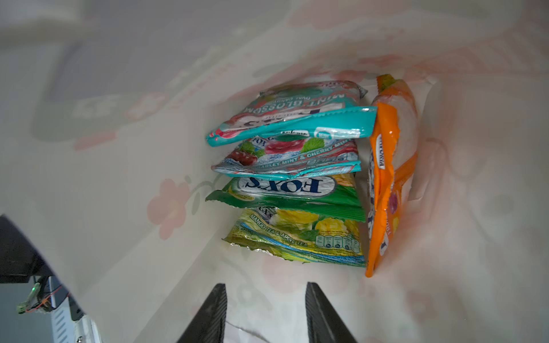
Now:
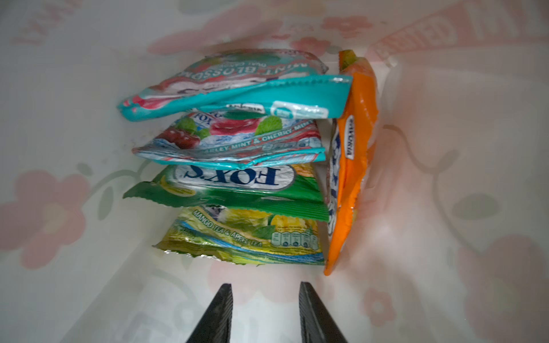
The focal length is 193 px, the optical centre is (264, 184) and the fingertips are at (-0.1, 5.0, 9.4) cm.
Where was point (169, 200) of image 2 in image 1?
[236, 203]
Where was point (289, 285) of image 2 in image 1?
[332, 282]
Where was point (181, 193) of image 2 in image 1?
[243, 198]
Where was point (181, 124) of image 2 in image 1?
[243, 147]
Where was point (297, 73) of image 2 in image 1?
[335, 103]
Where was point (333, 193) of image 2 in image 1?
[372, 200]
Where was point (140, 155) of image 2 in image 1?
[216, 170]
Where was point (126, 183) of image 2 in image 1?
[207, 191]
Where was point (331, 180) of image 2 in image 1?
[370, 190]
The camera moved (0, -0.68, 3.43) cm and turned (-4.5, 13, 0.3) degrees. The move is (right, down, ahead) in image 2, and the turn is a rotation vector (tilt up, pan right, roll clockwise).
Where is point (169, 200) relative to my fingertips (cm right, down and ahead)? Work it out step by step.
Match in image 1: (236, 203)
Lens distortion: small
Corrected for the turn = (236, 203) rotated by (4.5, -13, -0.3) degrees = (189, 189)
Parallax in x = 189 − 169 = 20 px
Pixels from centre = 189 − 264 = -75 px
Depth = (focal length × move right − pixels from centre × move ahead) / parallax = (193 × 0 − (-75) × 3.43) / 20 = (0 − (-257.25)) / 20 = 257.25 / 20 = 12.9 cm
Right of the camera = (x − centre x) × depth / focal length = (169 − 264) × 12.9 / 193 = -6.3 cm
Down from the camera = (y − centre y) × depth / focal length = (200 − 184) × 12.9 / 193 = 1.1 cm
Offset = (right, down, depth) − fingertips = (-6.3, 1.1, 12.9) − (-0.1, 5.0, 9.4) = (-6.2, -3.9, 3.5) cm
Between the fingers? no
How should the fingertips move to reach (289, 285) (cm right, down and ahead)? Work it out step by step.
Match in image 1: (332, 282)
Lens distortion: small
Corrected for the turn = (332, 282) rotated by (4.5, -13, -0.3) degrees = (285, 259)
Parallax in y = 259 − 285 = -26 px
Pixels from centre = 259 − 184 = 75 px
Depth = (focal length × move down − pixels from centre × move ahead) / parallax = (193 × (-0.68) − 75 × 3.43) / (-26) = (-131.24 − 257.25) / (-26) = -388.49 / (-26) = 14.9 cm
Right of the camera ≈ 2.0 cm
Down from the camera ≈ 7.3 cm
Offset = (right, down, depth) − fingertips = (2.0, 7.3, 14.9) − (-0.1, 5.0, 9.4) = (2.1, 2.3, 5.5) cm
Between the fingers? no
